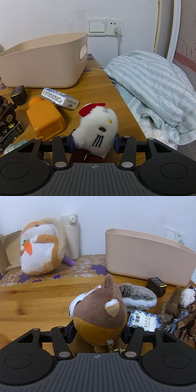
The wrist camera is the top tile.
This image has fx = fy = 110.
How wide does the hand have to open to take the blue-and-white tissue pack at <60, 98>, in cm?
2.2 cm
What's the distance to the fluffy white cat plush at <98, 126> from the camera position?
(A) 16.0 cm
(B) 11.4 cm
(B)
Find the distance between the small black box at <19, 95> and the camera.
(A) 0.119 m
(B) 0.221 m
(B)
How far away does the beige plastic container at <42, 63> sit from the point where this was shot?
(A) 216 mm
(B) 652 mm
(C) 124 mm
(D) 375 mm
(A)
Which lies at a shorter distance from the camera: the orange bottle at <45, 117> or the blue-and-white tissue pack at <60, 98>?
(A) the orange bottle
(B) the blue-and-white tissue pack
(A)
